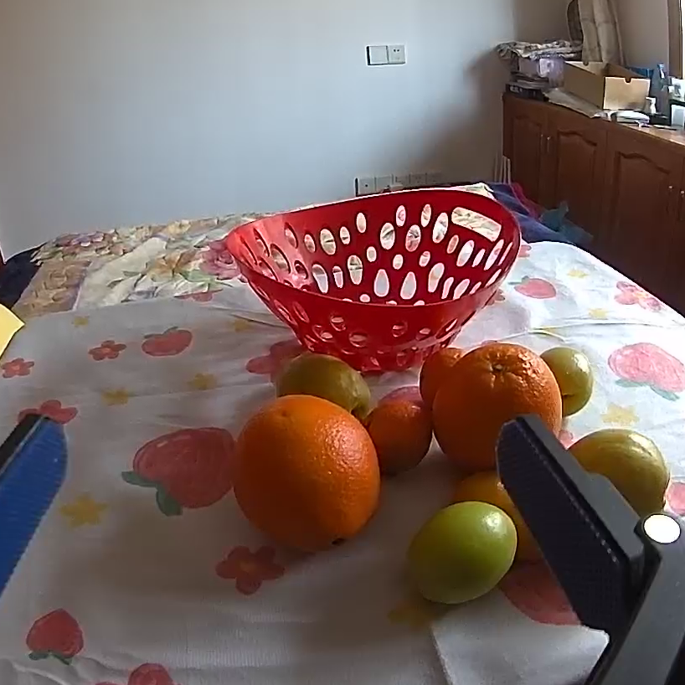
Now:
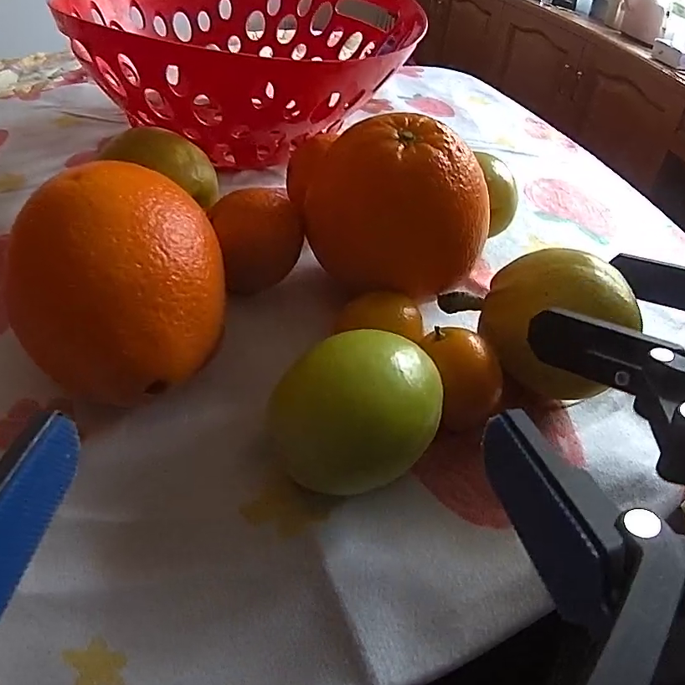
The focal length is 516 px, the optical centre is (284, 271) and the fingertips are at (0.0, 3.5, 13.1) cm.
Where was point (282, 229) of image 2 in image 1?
[417, 429]
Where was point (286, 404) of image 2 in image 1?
[419, 549]
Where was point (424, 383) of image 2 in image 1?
[505, 534]
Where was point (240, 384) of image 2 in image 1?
[389, 536]
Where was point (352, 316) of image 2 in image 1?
[464, 490]
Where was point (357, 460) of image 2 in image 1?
[462, 581]
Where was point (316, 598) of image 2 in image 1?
[430, 667]
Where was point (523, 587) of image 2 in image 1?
[570, 662]
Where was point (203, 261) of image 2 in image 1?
[367, 466]
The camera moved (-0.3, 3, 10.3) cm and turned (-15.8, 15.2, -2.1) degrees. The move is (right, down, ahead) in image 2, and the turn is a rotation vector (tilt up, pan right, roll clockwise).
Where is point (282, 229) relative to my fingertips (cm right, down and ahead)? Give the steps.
In image 1: (417, 429)
Lens distortion: too large to triangulate
Depth by eye: about 21.5 cm
Right of the camera = (x - centre x) * depth / focal length = (282 - 284) * 21.5 / 516 = -0.1 cm
Down from the camera = (y - centre y) * depth / focal length = (229 - 271) * 21.5 / 516 = -1.8 cm
From the fingertips = (right, down, depth) - fingertips = (-0.1, -1.8, 21.5) - (0.0, 3.5, 13.1) = (-0.1, -5.3, 8.4) cm
Between the fingers? no
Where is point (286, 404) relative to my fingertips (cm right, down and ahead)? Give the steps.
In image 1: (419, 549)
Lens distortion: too large to triangulate
Depth by eye: about 14.7 cm
Right of the camera = (x - centre x) * depth / focal length = (286 - 284) * 14.7 / 516 = 0.1 cm
Down from the camera = (y - centre y) * depth / focal length = (404 - 271) * 14.7 / 516 = 3.8 cm
From the fingertips = (right, down, depth) - fingertips = (0.1, 3.8, 14.7) - (0.0, 3.5, 13.1) = (0.1, 0.3, 1.6) cm
Between the fingers? maybe
